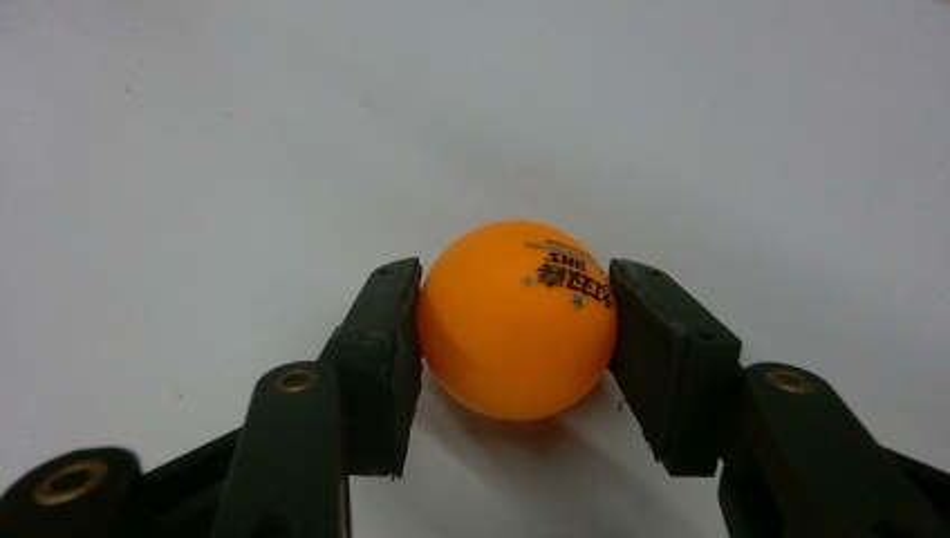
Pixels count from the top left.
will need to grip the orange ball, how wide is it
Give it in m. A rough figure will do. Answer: roughly 0.03 m
